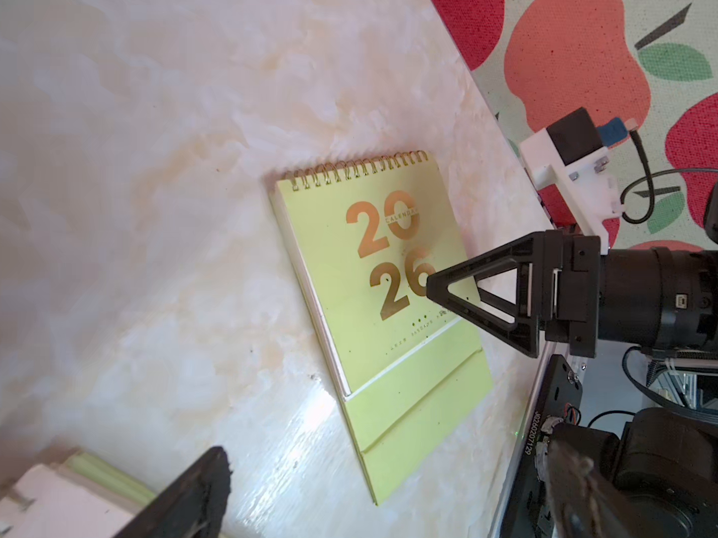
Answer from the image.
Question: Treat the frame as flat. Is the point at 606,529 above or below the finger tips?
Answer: Below.

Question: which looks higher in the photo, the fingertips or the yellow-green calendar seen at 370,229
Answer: The yellow-green calendar seen at 370,229.

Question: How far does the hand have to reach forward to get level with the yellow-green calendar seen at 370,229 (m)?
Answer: About 0.169 metres.

